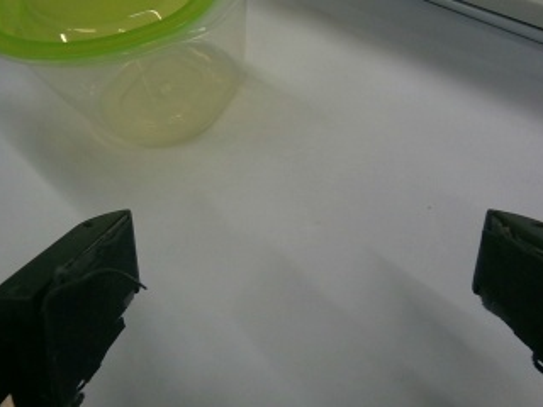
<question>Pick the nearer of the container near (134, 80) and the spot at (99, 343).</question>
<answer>the spot at (99, 343)</answer>
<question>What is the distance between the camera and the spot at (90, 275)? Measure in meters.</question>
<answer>0.071 m</answer>
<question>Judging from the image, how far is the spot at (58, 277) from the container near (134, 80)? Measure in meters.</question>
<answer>0.154 m</answer>
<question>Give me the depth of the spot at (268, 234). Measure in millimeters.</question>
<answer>139 mm</answer>
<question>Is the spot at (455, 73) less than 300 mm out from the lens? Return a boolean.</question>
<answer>true</answer>
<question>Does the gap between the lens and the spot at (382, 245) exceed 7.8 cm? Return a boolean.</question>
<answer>true</answer>
